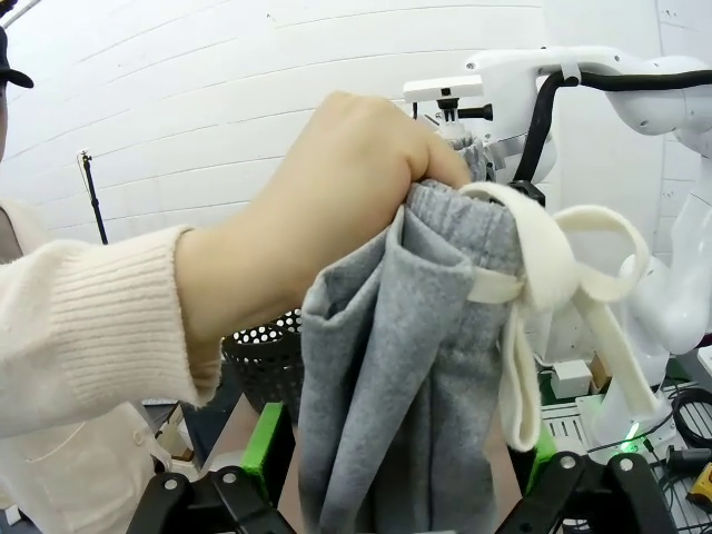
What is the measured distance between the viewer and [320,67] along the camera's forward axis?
1.539 m

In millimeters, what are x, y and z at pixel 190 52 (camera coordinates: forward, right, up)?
(1569, -758, 1015)

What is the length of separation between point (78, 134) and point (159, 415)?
5.325 feet

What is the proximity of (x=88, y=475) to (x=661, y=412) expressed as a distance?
1.035 m

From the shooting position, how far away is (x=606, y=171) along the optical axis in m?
1.435

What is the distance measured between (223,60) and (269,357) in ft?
4.954

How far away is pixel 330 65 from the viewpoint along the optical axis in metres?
1.532

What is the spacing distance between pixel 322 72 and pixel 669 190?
1640 millimetres

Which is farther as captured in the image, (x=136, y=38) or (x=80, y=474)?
(x=136, y=38)

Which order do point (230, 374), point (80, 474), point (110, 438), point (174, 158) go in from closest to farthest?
point (80, 474) < point (110, 438) < point (230, 374) < point (174, 158)

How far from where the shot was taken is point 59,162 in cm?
187.3

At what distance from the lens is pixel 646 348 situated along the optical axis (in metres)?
0.588

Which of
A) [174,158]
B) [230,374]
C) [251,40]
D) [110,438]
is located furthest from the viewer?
[174,158]

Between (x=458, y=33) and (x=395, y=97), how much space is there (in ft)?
1.268

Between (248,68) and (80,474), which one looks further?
(248,68)

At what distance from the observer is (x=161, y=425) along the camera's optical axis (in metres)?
1.785

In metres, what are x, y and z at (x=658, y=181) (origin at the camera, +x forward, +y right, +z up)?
(1.399, 1.354, 0.401)

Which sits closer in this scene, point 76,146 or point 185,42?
point 185,42

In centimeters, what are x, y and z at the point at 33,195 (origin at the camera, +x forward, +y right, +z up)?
(199.3, -208.4, 49.8)

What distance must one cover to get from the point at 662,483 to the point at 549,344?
1.250 metres

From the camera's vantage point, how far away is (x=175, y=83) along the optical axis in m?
1.635

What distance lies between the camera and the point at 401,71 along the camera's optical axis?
150.6 cm

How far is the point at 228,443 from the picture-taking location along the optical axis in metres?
0.675
